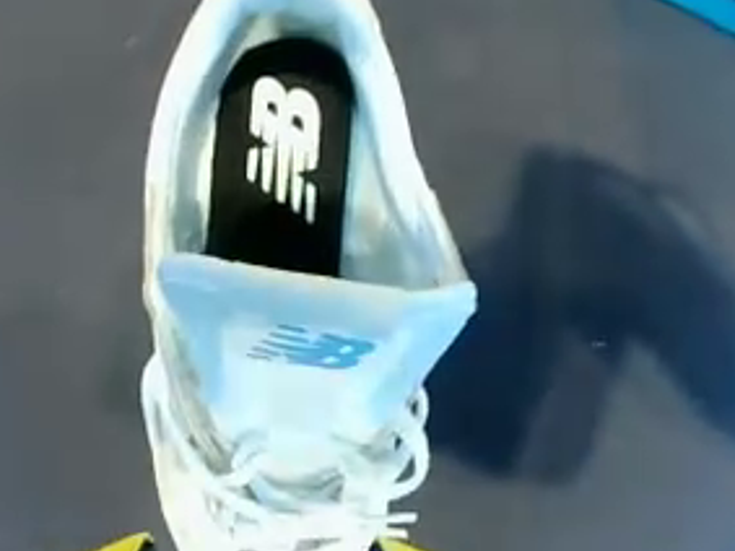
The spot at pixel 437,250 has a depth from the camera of 16 cm.
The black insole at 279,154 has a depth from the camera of 22 cm.
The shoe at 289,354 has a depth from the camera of 13 cm.
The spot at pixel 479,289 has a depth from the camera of 28 cm.
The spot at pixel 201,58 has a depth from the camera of 17 cm.
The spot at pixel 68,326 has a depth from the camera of 23 cm.
